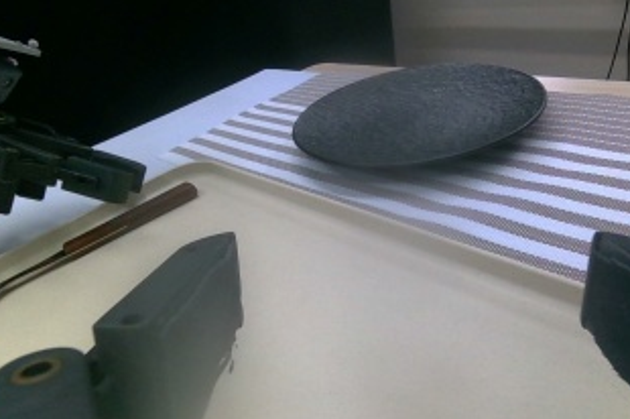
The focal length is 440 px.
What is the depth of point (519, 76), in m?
0.378
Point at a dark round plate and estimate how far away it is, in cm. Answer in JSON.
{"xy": [415, 116], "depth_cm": 38.6}
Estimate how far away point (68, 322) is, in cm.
25.0
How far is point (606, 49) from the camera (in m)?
1.308
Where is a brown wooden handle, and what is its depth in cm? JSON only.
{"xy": [181, 192], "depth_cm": 33.7}
